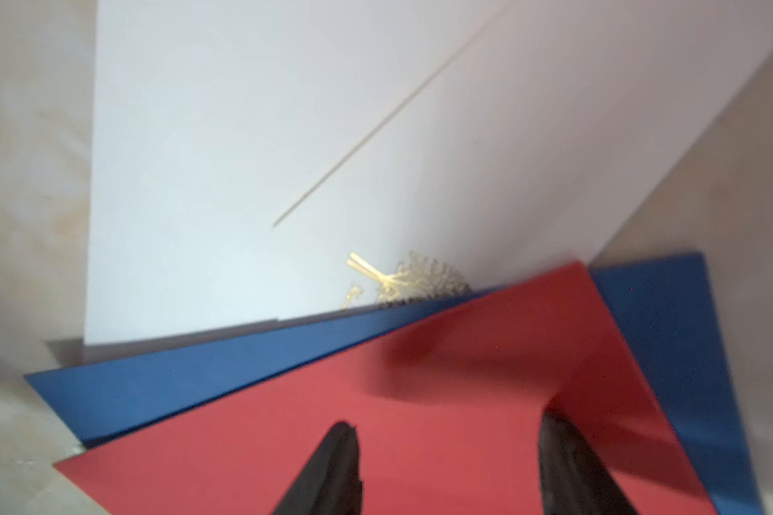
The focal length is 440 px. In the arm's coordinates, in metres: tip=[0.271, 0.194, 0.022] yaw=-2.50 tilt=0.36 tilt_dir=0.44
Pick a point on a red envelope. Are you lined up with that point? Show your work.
Red envelope: pixel (256, 462)
Where the gripper would land: (468, 404)
Offset right in the picture ≈ -0.073 m
Offset up in the picture ≈ -0.051 m
Picture right, in the arm's axes = (cos(yaw), sin(yaw)) = (cos(-2.50), sin(-2.50)) = (-0.801, -0.598)
Picture up, in the arm's axes = (-sin(yaw), cos(yaw)) = (0.598, -0.801)
Move = offset right × picture right + offset up × picture up = -0.073 × (-0.801, -0.598) + (-0.051) × (0.598, -0.801) = (0.028, 0.085) m
Goal = tip + move = (0.271, 0.194) + (0.028, 0.085) = (0.299, 0.279) m
Length of the move = √(0.028² + 0.085²) = 0.089 m
Lined up (within 0.02 m)? 0.089 ≥ 0.02, so no
